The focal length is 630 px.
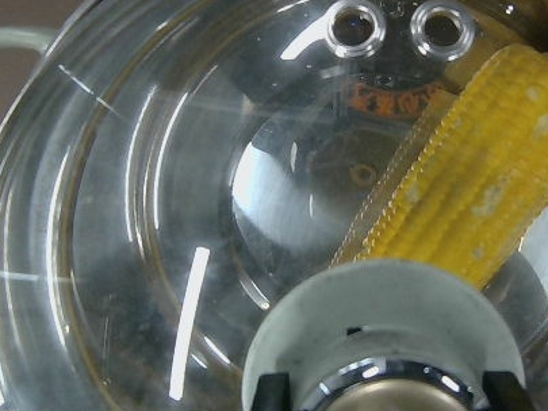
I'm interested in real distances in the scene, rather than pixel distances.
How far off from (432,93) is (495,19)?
1.46 inches

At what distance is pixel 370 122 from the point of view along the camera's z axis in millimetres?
245

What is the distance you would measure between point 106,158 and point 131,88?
0.027m

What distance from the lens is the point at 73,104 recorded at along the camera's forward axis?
7.67 inches

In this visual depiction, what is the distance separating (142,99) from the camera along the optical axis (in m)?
0.214

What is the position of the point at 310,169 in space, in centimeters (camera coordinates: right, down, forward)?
(1.5, -1.5, 25.7)

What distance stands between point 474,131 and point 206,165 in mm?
104

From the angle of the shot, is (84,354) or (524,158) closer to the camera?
(524,158)

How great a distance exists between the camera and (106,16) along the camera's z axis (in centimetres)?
18.0

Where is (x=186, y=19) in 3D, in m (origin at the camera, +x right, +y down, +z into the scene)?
(-0.027, -0.057, 0.194)

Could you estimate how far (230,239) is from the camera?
0.879ft

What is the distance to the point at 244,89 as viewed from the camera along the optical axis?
236 millimetres

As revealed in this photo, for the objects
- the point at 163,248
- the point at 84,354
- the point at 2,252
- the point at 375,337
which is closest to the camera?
the point at 375,337

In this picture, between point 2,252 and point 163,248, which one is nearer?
point 2,252

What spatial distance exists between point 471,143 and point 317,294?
0.082 m

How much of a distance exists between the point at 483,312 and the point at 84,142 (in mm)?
132

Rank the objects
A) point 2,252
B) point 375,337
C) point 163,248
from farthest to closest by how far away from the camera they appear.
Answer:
1. point 163,248
2. point 2,252
3. point 375,337

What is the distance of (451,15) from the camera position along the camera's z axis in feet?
0.692

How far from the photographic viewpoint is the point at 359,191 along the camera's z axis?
257mm

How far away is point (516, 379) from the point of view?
14.6 centimetres

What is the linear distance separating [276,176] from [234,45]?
6.1cm

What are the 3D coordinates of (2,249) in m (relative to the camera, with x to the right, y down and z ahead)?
(-0.082, 0.013, 0.201)
